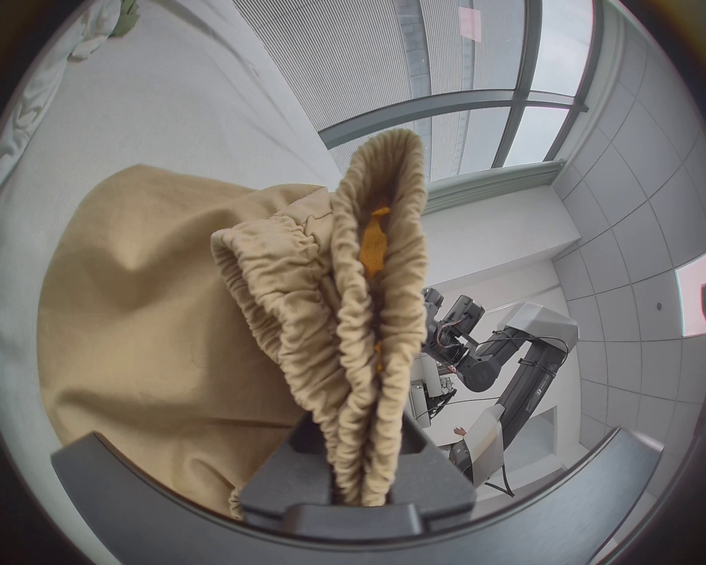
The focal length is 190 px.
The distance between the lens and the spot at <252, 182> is 10.8 inches.
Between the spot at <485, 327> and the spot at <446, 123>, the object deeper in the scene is the spot at <485, 327>.
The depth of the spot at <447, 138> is 45.7 inches.
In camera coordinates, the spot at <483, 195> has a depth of 66.6 inches.
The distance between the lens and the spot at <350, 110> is 38.8 inches.
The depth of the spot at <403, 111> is 37.3 inches.
